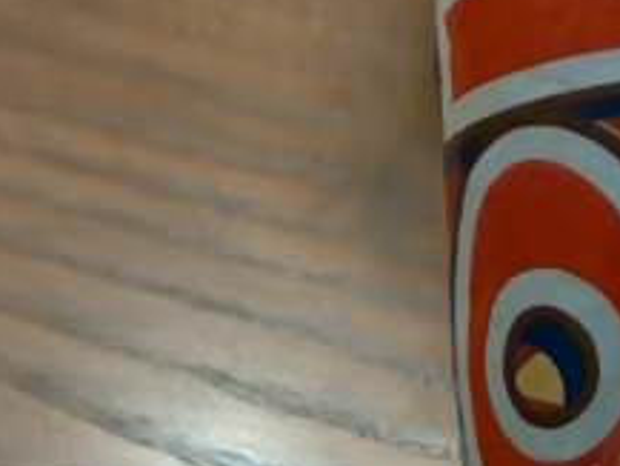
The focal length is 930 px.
Query: The spot at pixel (x=58, y=353) is how far from the camera?
A. 6.7 cm B. 37.2 cm C. 21.0 cm D. 11.9 cm
Result: C
Query: Depth estimate for the spot at pixel (x=1, y=264), please.
A. 20.9 cm B. 34.2 cm C. 91.1 cm D. 55.8 cm
Result: A
Query: What distance separates the spot at pixel (x=295, y=450) from the camera?
A. 20.6 cm B. 37.1 cm
Result: A
Query: Need depth of the spot at pixel (x=261, y=47) from the camera.
A. 19.6 cm B. 11.1 cm
Result: A
